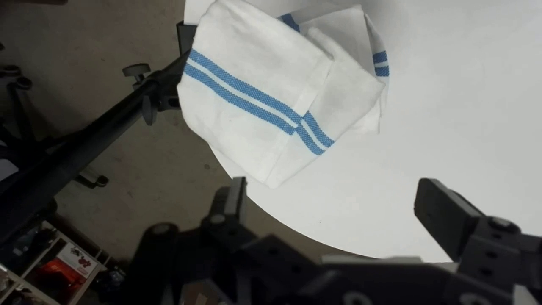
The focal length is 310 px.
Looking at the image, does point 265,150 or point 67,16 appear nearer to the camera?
point 265,150

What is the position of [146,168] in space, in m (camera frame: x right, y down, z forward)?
(-0.683, 0.082, 1.696)

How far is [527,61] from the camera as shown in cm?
45.9

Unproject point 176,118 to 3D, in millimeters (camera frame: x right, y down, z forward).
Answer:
(-454, -166, 1473)

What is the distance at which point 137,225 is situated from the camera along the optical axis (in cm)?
200.3

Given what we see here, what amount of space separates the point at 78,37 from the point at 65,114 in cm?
44.7

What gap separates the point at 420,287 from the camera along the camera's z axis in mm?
87

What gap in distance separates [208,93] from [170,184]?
5.076ft

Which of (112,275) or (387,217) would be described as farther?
(112,275)

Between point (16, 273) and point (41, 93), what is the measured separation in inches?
40.61

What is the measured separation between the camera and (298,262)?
0.291 feet

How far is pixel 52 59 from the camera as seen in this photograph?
140.3cm

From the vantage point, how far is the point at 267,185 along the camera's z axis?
1.109ft

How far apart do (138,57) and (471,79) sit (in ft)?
4.098

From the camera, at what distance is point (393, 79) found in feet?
1.692

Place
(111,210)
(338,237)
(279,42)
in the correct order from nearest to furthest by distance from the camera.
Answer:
(279,42) → (338,237) → (111,210)

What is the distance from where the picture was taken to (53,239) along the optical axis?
1877mm
